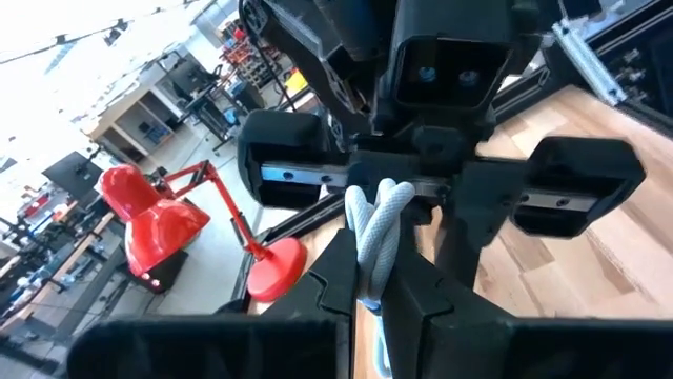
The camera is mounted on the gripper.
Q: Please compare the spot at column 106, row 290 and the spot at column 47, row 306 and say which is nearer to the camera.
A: The spot at column 47, row 306.
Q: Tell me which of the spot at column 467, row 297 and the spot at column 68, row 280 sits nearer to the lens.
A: The spot at column 467, row 297.
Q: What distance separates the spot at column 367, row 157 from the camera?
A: ~15.0 cm.
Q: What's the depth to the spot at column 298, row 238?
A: ~79.9 cm.
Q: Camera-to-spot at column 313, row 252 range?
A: ~72.1 cm.
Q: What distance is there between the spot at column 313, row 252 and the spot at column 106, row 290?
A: ~373.4 cm.
